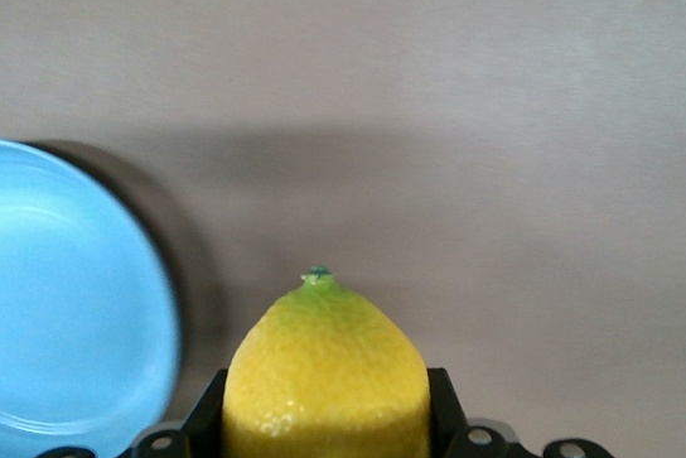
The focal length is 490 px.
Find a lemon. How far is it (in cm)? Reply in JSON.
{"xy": [327, 405], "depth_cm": 11.0}
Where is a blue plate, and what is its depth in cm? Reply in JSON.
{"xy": [68, 332], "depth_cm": 28.2}
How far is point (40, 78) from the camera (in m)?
0.261
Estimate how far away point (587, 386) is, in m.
0.258
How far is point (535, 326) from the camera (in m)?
0.255
